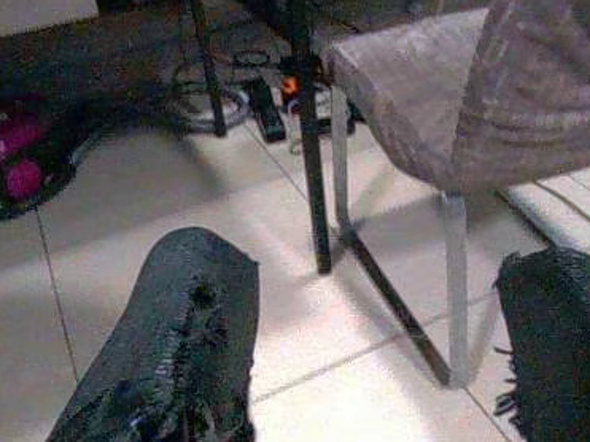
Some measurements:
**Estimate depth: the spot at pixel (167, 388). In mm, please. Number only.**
64

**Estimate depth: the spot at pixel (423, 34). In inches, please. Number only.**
38.9

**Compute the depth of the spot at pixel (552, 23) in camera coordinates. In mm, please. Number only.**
582

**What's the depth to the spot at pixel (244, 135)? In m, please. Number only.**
1.565

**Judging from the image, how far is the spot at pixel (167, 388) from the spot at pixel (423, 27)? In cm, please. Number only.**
102.2

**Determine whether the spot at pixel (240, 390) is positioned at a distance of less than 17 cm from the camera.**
yep

